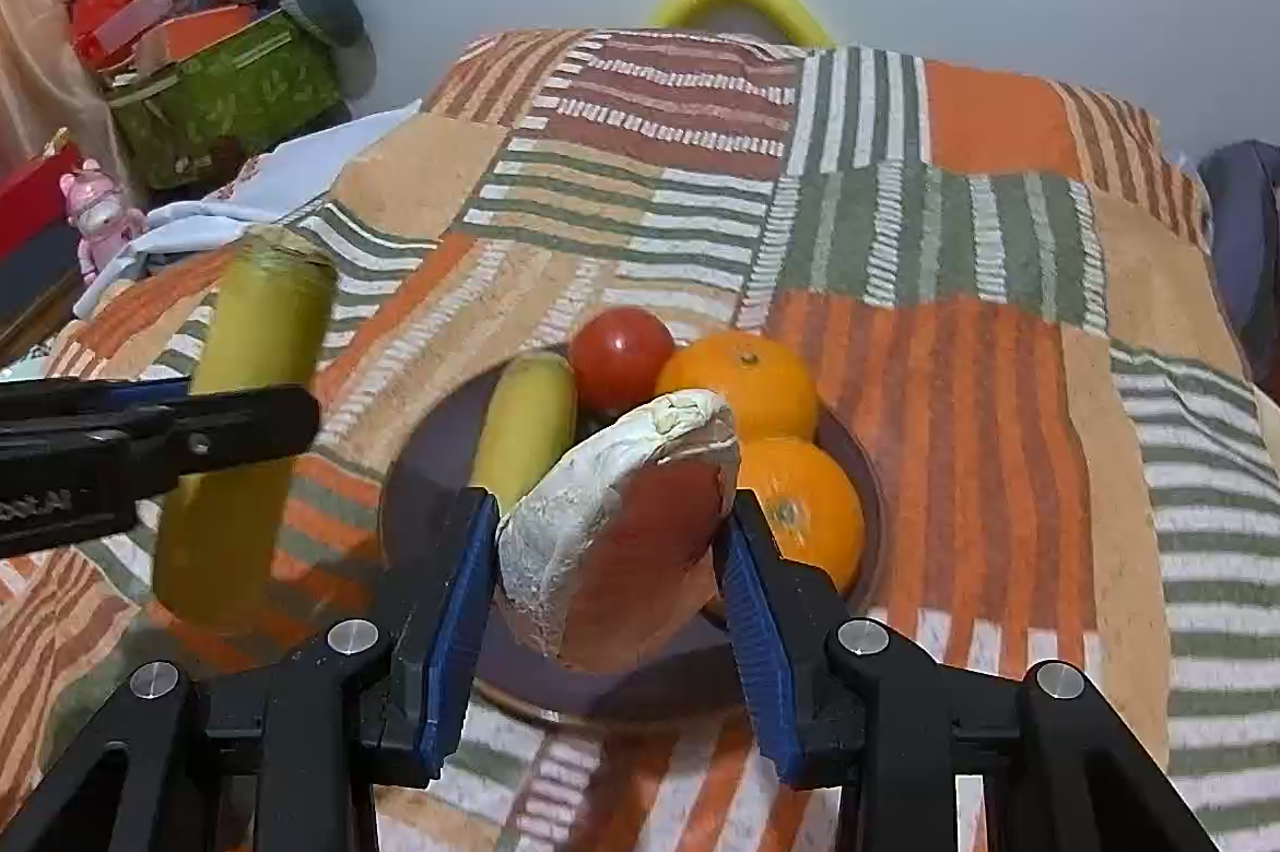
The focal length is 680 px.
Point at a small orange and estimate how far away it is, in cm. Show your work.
Pixel: (756, 374)
Endpoints: (681, 348), (815, 421)
Apparent span = √((815 − 681)² + (421 − 348)²) = 153 px
Physical span ≈ 6.0 cm
Distance from the camera = focal length × physical span / apparent span = 680 × 6.0 / 153 = 26.7 cm
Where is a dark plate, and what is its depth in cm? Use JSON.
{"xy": [689, 679], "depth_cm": 19.8}
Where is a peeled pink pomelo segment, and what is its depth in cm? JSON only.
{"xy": [605, 551], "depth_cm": 10.0}
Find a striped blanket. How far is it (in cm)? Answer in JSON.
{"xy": [981, 256], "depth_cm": 33.5}
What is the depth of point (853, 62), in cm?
50.8
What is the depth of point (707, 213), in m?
0.423
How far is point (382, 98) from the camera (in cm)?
158.5
